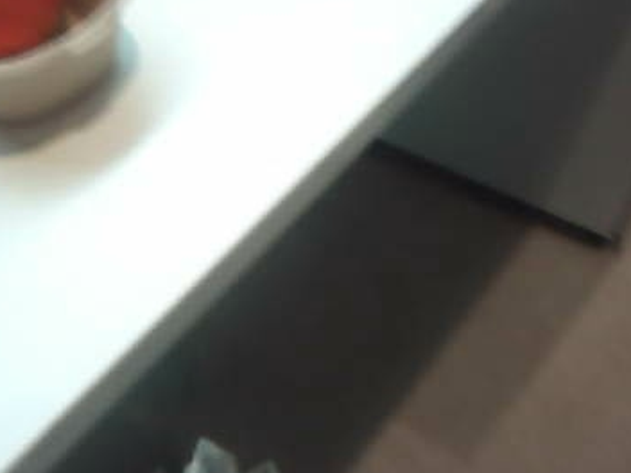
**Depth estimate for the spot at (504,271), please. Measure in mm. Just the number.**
1148

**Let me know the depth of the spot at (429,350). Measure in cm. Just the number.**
107.3

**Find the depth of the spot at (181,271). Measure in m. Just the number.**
0.334

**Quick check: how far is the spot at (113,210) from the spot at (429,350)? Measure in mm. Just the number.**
775

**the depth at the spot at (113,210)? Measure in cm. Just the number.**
35.2

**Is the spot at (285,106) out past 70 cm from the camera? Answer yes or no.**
no

